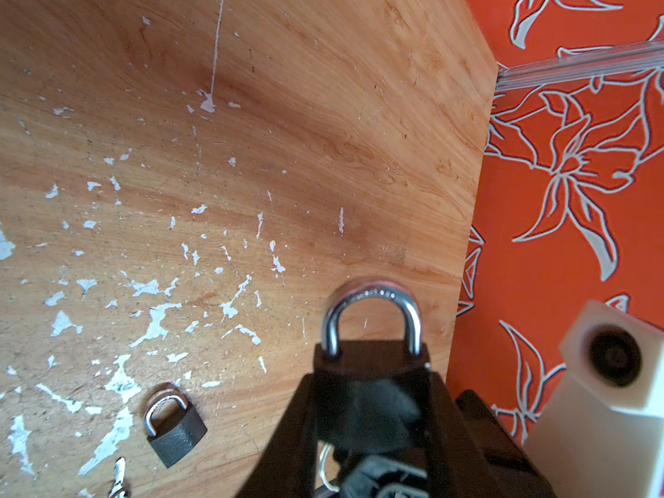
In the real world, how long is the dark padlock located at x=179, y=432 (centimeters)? 5.0 cm
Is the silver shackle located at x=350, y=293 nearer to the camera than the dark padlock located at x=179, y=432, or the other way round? The silver shackle
